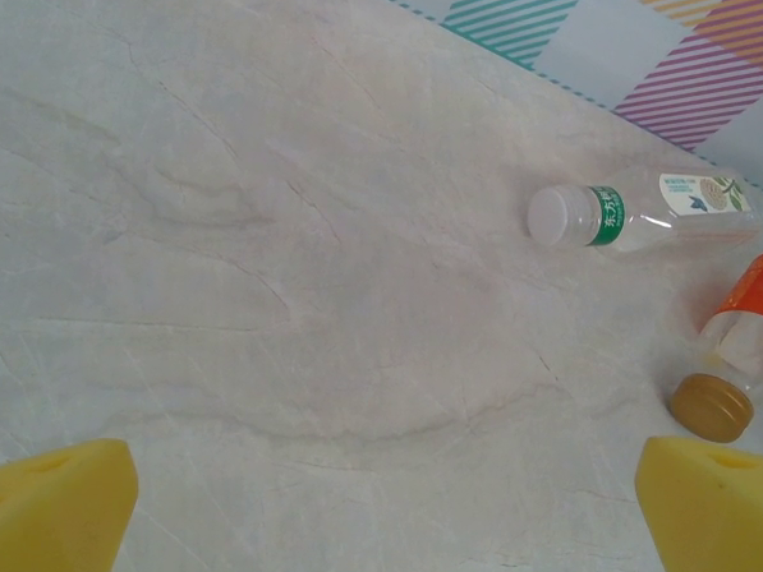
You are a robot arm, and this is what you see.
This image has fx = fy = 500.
Operator: Turned upside down by a half turn, would the image show the bottle located at (651, 207) in its left half?
Robot: yes
Operator: If the green label located at (611, 203) were reflected across the gripper in the camera view, which side of the gripper would it end up on, left or right?
Robot: left
Operator: Suppose the bottle located at (651, 207) gets nudged to the left in the picture; would it end up more centred?
Robot: yes
